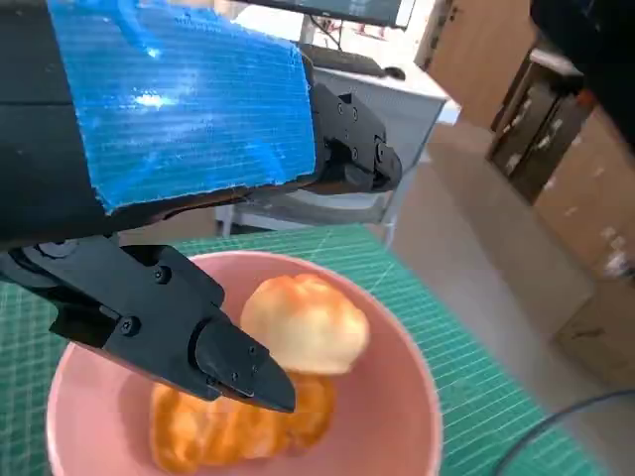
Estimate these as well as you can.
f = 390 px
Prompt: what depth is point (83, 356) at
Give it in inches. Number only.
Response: 7.1

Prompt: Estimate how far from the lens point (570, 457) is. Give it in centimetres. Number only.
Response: 30.8

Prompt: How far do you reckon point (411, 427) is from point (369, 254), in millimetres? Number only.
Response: 286

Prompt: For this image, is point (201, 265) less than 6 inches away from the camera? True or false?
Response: false

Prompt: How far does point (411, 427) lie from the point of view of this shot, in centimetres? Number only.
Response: 21.4

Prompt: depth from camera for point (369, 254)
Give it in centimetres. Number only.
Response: 48.6

